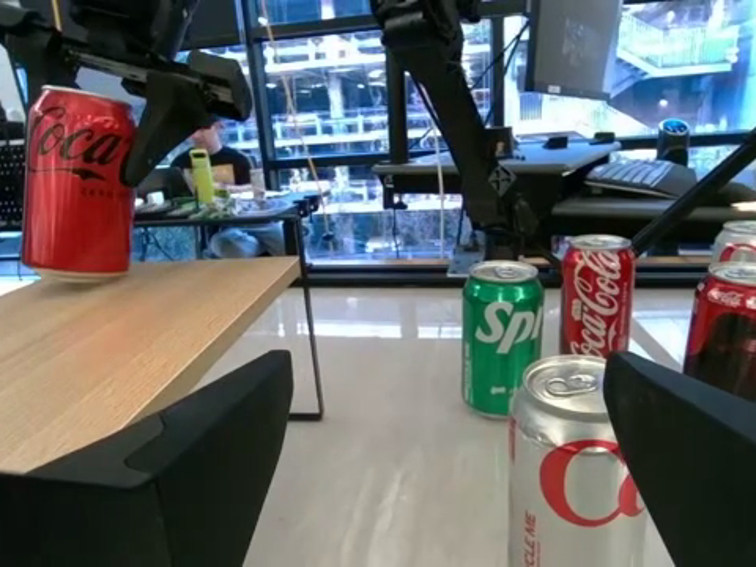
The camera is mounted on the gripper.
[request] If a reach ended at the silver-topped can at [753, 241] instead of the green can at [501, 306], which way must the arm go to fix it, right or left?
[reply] Left
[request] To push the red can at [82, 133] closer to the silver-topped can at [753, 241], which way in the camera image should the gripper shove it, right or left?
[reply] Right
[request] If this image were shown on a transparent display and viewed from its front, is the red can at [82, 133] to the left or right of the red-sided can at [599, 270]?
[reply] Left
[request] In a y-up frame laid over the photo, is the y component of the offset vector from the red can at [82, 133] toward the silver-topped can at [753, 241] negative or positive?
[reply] Negative
